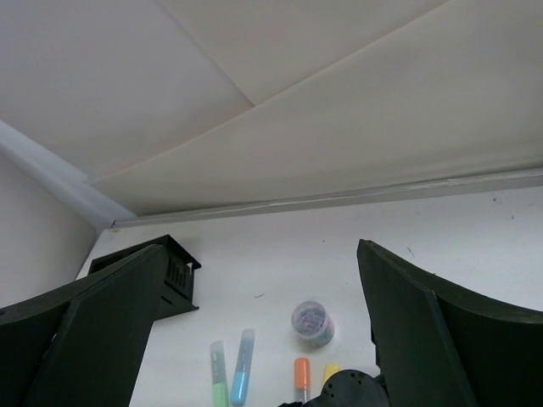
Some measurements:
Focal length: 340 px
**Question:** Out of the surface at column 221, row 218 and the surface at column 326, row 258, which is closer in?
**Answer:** The surface at column 326, row 258

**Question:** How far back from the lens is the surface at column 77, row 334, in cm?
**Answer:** 8.2cm

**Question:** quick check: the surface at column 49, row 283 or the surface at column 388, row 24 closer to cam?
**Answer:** The surface at column 388, row 24

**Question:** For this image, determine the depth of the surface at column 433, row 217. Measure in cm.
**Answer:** 61.5cm

